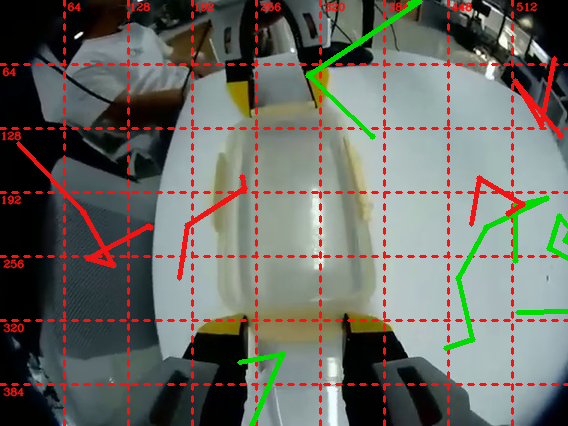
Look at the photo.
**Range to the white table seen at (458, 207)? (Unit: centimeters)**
15.5 centimetres

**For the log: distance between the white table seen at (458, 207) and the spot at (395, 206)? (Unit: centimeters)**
8.6 centimetres

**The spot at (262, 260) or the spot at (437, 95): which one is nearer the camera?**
the spot at (262, 260)

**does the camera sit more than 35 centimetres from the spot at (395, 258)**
nope

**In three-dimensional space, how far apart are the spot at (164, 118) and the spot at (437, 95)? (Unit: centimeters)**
67.3 centimetres

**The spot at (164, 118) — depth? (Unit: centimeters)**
47.2 centimetres

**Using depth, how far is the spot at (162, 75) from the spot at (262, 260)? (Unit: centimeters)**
73.4 centimetres

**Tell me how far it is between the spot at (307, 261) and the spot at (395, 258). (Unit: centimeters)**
8.6 centimetres

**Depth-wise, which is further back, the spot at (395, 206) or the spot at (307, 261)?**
the spot at (395, 206)

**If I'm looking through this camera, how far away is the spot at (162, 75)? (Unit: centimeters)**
46.5 centimetres

